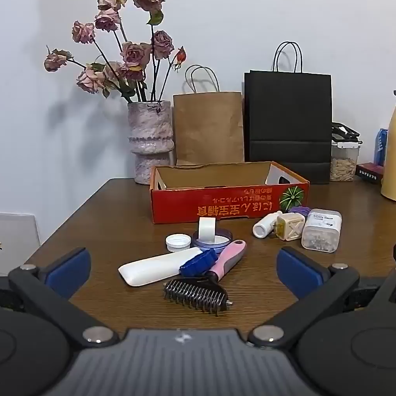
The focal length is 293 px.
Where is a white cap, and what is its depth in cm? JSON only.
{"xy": [178, 241], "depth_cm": 46.6}
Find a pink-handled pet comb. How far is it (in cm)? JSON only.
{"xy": [205, 282], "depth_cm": 35.0}
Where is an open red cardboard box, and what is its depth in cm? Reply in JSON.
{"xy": [226, 205], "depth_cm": 57.7}
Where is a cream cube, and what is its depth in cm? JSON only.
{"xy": [290, 226], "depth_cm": 47.7}
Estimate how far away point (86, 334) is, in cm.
5.9
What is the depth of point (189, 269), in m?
0.363
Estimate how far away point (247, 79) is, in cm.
83.0
